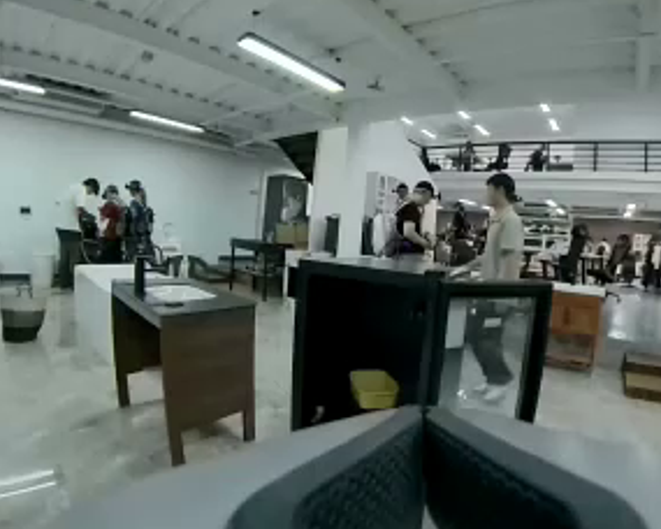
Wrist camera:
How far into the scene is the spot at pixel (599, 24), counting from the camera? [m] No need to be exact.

1.84 m.

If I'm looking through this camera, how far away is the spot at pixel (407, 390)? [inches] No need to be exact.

37 in.

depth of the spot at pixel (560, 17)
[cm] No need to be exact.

193 cm.

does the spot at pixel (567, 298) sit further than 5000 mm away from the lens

Nope.

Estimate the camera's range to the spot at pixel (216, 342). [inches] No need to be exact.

63 in.

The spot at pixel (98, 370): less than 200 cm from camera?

Nope.

